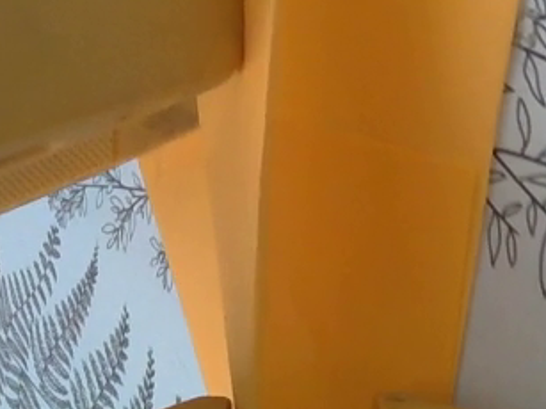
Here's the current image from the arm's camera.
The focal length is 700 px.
When the point at (500,54) and the point at (171,121) are compared by distance to the camera, the closer is the point at (500,54).
Relative to the camera, the point at (401,272) sits at a depth of 8.8 cm.
By my estimate, the point at (401,344) is 9.0 cm from the camera.
As the crow flies, the point at (171,121) to the point at (217,47) is 4.9 cm.
The estimated depth of the point at (217,47) from the camera is 7.9 cm.
Seen from the camera, the point at (317,155) lies at a depth of 8.4 cm.
In camera coordinates, the point at (168,59) has a depth of 7.2 cm.
